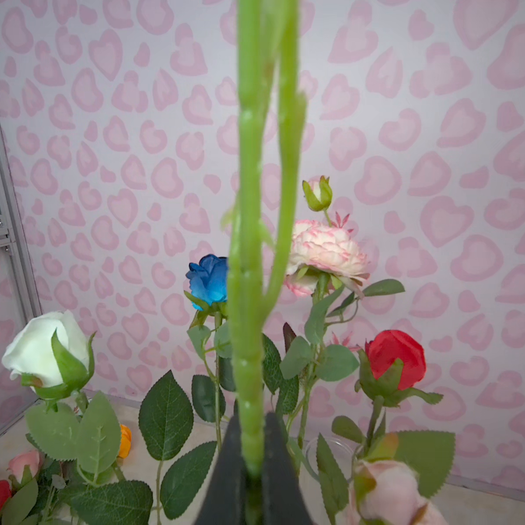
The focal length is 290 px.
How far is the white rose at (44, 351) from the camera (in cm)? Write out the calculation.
Physical span ≈ 4.5 cm
Edges: (28, 324), (62, 380)
Span in pixels = sqrt((62 - 28)^2 + (380 - 324)^2) = 66 px
Distance = focal length * physical span / span in pixels = 290 * 4.5 / 66 = 19.8 cm
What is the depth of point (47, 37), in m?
0.566
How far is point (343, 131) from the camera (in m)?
0.479
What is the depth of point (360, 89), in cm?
45.8
